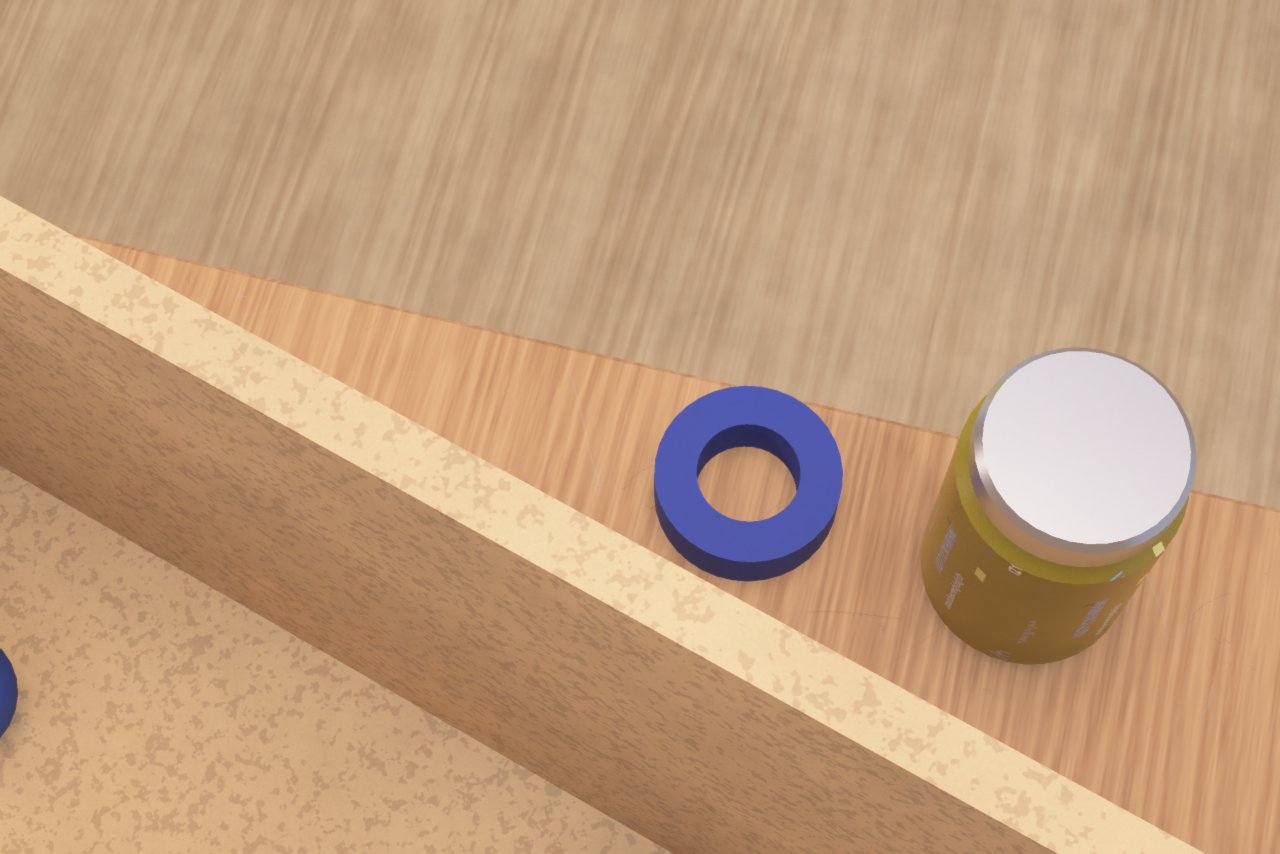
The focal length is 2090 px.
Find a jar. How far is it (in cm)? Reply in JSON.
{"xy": [1056, 504], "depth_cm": 54.7}
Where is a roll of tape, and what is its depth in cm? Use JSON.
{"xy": [767, 432], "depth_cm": 65.1}
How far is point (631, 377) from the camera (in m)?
0.675
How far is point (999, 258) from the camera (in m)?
1.485
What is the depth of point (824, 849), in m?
0.502
